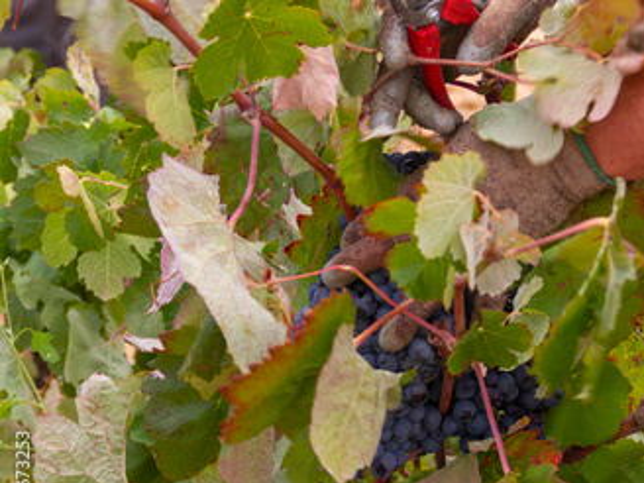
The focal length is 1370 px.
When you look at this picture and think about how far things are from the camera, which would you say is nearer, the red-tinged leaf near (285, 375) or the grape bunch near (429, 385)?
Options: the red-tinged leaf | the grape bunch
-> the red-tinged leaf
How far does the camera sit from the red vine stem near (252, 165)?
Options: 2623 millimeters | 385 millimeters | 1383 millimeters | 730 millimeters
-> 730 millimeters
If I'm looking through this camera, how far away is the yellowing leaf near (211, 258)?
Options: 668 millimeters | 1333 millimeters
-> 668 millimeters
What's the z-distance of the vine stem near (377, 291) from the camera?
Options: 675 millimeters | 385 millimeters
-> 675 millimeters
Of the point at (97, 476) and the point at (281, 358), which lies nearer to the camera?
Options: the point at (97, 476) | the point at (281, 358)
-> the point at (281, 358)
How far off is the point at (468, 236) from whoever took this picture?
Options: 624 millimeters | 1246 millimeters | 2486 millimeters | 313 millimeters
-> 624 millimeters
